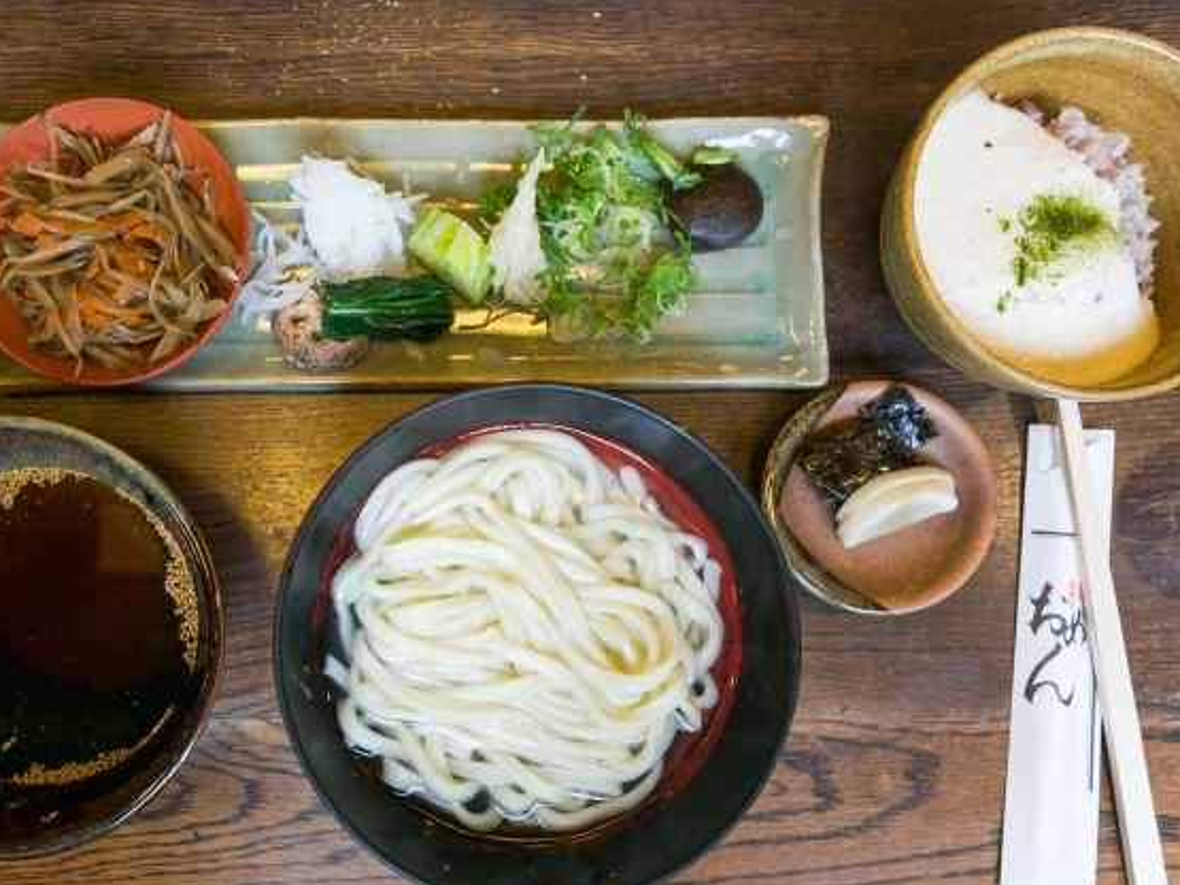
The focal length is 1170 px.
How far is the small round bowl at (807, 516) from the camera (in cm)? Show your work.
Edge pixels: (760, 497), (996, 497)
True span ~ 9.2 cm
Apparent span = 996 - 760 = 236 px
Depth = focal length * true span / apparent span = 1170 * 9.2 / 236 = 45.6 cm
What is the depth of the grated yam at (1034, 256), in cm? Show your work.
Edge pixels: (1034, 117), (1034, 375)
True span ~ 10.0 cm
Apparent span = 375 - 117 = 258 px
Depth = focal length * true span / apparent span = 1170 * 10.0 / 258 = 45.3 cm
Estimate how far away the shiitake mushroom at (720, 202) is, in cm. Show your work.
Edge pixels: (664, 205), (764, 205)
True span ~ 3.9 cm
Apparent span = 764 - 664 = 100 px
Depth = focal length * true span / apparent span = 1170 * 3.9 / 100 = 45.6 cm
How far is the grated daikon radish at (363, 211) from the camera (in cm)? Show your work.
Edge pixels: (291, 195), (422, 196)
True span ~ 5.2 cm
Apparent span = sqrt((422 - 291)**2 + (196 - 195)**2) = 131 px
Depth = focal length * true span / apparent span = 1170 * 5.2 / 131 = 46.4 cm
